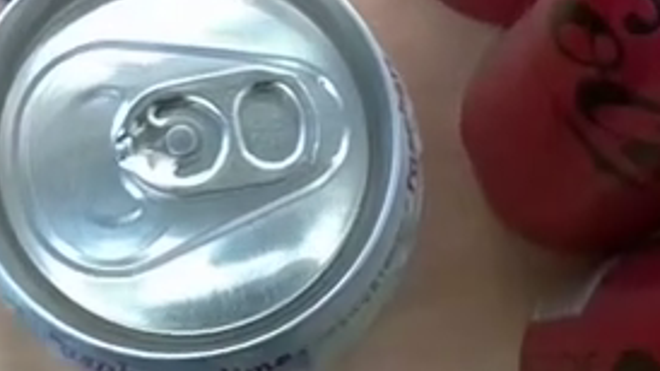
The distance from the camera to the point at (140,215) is 12.2 cm.
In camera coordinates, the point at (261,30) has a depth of 13.1 cm.
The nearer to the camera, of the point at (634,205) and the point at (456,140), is the point at (634,205).
